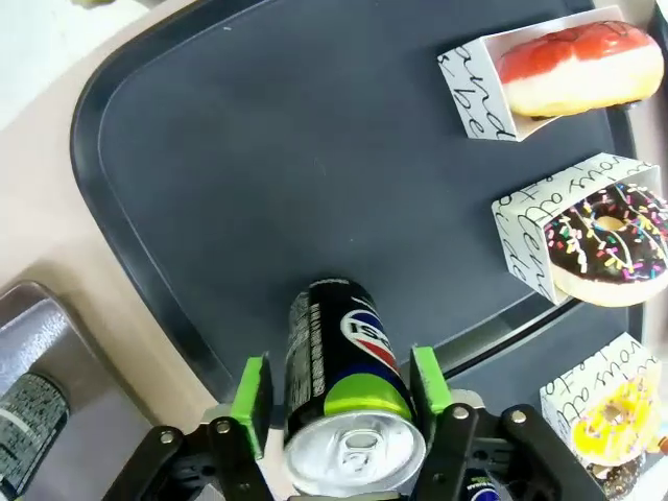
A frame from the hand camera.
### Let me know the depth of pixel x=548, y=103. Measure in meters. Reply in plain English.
Seen from the camera, pixel x=548, y=103 lies at a depth of 0.137 m.

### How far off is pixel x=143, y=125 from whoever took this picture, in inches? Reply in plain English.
Looking through the camera, pixel x=143, y=125 is about 7.1 in away.

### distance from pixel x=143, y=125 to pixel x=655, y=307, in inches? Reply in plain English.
The real-world distance between pixel x=143, y=125 and pixel x=655, y=307 is approximately 17.7 in.

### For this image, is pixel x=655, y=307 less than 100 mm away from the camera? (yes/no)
no

